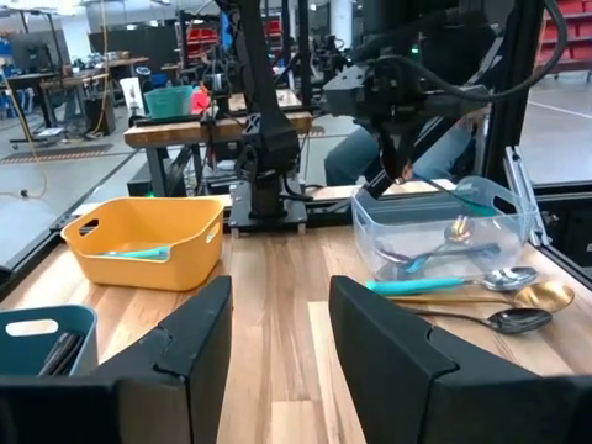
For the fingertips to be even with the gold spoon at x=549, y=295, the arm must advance 267 mm.
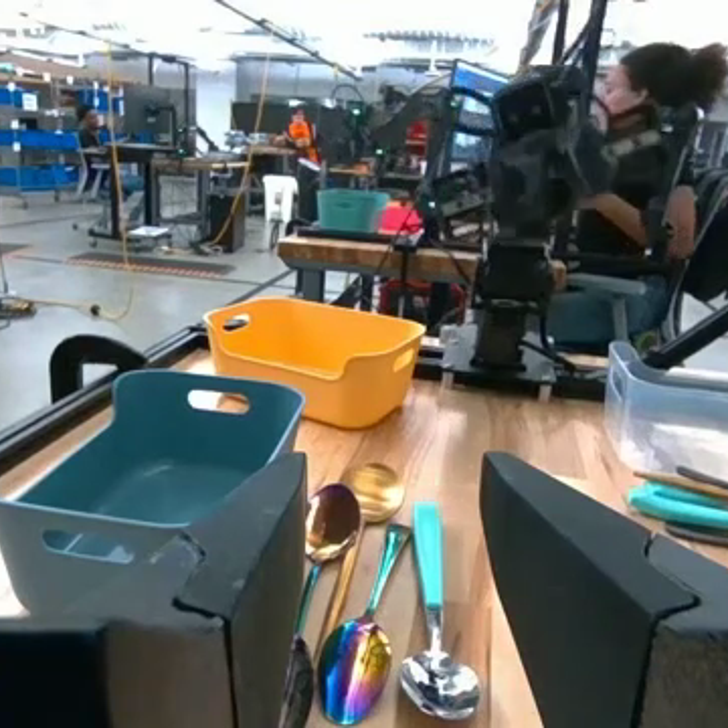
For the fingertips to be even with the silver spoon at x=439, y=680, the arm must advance 149 mm.
